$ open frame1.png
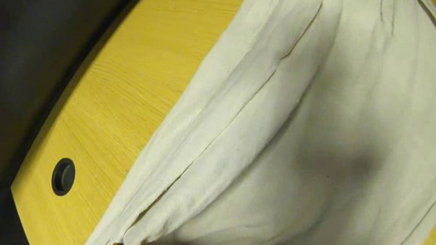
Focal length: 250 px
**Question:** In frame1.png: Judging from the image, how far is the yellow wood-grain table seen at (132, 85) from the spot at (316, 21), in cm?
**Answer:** approximately 22.2 cm

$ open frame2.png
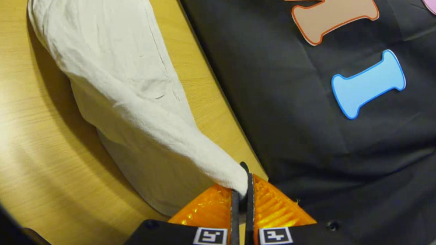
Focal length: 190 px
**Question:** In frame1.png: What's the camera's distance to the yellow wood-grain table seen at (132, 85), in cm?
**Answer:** approximately 28.1 cm

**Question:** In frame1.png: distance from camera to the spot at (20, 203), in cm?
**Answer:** approximately 27.4 cm

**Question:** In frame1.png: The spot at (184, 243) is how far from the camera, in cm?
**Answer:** approximately 15.1 cm

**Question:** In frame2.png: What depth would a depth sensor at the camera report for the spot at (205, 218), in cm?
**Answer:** approximately 8.4 cm

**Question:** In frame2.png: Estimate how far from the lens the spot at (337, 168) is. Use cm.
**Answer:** approximately 57.0 cm

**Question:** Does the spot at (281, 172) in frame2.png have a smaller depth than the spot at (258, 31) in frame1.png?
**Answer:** no

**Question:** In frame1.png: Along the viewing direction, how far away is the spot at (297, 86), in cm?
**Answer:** approximately 16.4 cm

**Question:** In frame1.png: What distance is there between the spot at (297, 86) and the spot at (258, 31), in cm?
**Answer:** approximately 6.1 cm

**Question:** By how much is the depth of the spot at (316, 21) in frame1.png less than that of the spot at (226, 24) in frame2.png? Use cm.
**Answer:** 33.3 cm

